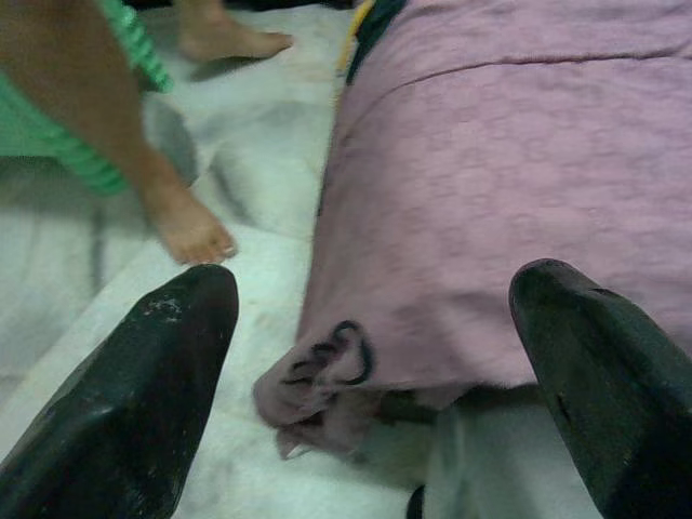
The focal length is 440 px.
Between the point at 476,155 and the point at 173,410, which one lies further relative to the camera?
the point at 476,155

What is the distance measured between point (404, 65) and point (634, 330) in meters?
0.267

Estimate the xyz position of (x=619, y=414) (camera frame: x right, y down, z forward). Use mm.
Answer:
(39, 22, 63)

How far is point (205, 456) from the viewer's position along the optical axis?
1.867 ft

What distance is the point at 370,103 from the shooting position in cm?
30.6

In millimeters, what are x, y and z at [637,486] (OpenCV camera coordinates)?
(40, 31, 61)

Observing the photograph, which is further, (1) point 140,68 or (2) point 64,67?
(1) point 140,68

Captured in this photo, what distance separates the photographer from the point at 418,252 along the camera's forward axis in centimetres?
21.6

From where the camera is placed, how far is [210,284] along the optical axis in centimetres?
8.6

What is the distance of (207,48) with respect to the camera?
0.833 metres

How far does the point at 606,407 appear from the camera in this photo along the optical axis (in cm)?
6.6

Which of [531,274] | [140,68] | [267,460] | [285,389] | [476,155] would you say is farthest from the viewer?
[140,68]

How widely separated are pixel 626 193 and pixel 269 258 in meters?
0.584

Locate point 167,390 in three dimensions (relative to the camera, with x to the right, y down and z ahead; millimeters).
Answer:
(-27, 19, 65)

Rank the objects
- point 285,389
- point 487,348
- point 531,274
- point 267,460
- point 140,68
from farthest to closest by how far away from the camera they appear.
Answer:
1. point 140,68
2. point 267,460
3. point 285,389
4. point 487,348
5. point 531,274

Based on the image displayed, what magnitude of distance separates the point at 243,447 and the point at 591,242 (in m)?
0.539

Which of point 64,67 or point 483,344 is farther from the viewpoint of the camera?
point 64,67

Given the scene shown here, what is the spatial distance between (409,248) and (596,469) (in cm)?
15.5

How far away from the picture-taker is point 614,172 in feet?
0.662

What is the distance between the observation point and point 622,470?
2.51 inches

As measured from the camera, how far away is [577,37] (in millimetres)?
261

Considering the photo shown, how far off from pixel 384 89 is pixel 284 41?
29.31 inches

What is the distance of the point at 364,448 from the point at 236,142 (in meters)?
0.589
